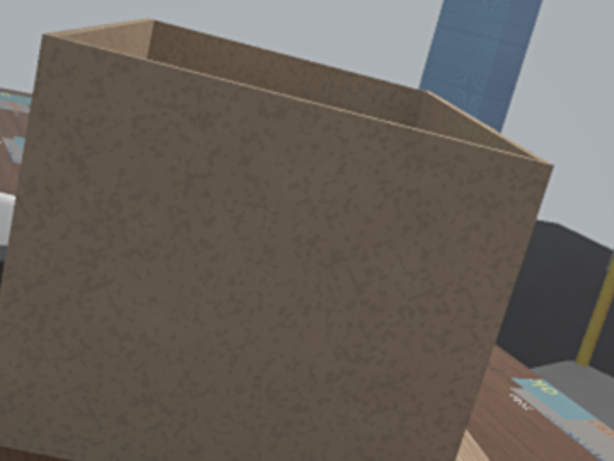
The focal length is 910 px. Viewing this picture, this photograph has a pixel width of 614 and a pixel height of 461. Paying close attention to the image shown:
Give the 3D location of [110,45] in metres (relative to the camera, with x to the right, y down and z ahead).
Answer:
(-0.128, -0.120, 0.599)

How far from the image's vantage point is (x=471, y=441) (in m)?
0.651

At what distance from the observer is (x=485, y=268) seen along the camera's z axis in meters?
0.474

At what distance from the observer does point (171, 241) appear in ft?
1.525

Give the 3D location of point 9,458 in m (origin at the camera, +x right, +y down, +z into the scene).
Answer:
(-0.159, 0.122, 0.480)

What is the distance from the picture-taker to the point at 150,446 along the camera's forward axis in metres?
0.492

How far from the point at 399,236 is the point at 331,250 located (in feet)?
0.118

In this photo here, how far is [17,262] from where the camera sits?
0.465 metres

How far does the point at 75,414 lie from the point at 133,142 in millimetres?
152

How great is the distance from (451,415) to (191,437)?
143mm

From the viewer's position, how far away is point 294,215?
1.522 feet

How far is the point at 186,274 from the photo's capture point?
46.9 centimetres

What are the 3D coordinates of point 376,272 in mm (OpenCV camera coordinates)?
(36, 22, 473)

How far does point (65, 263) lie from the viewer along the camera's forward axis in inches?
18.34

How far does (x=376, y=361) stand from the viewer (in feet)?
1.591
